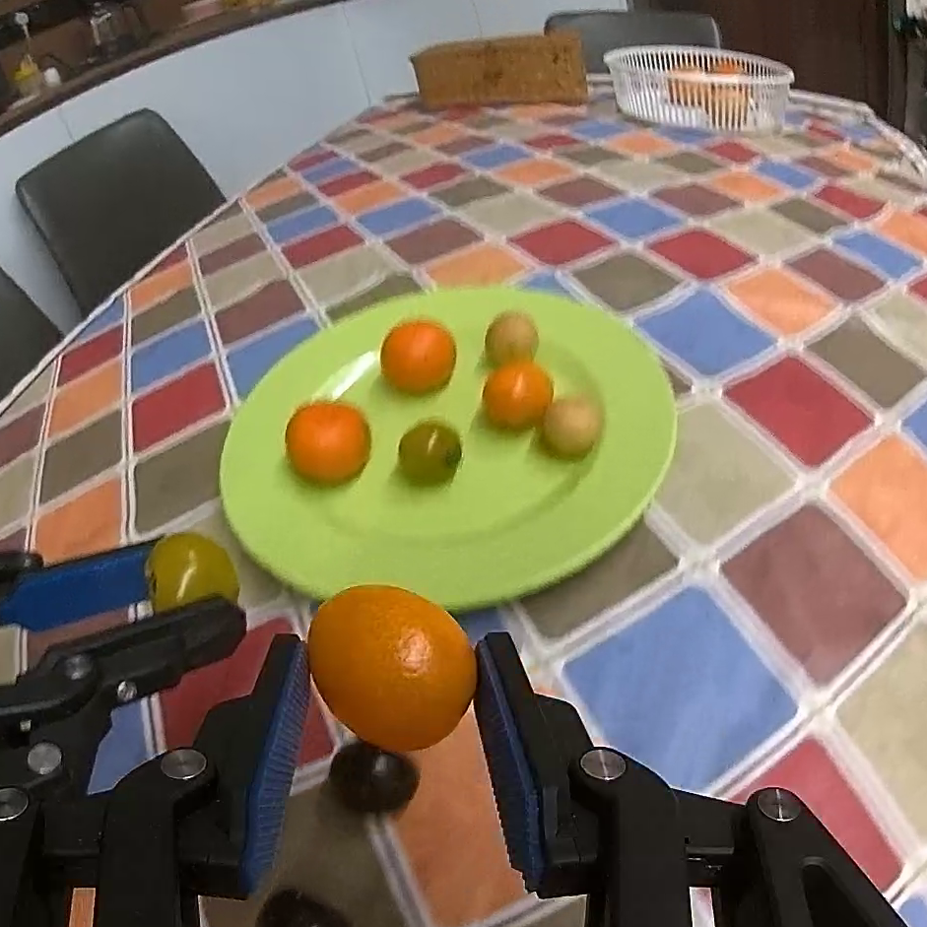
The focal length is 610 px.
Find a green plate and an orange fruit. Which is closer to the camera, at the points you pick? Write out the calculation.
Green plate: at (520, 515), depth ≈ 25.2 cm
Orange fruit: at (389, 658), depth ≈ 10.7 cm
Depths: 10.7 < 25.2
Closer to the camera: orange fruit
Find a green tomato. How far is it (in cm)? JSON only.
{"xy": [186, 569], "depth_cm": 15.2}
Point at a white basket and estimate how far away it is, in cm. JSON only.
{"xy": [663, 85], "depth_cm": 57.1}
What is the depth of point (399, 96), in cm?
97.0
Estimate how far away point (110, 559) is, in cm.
16.2
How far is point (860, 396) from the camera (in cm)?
25.4
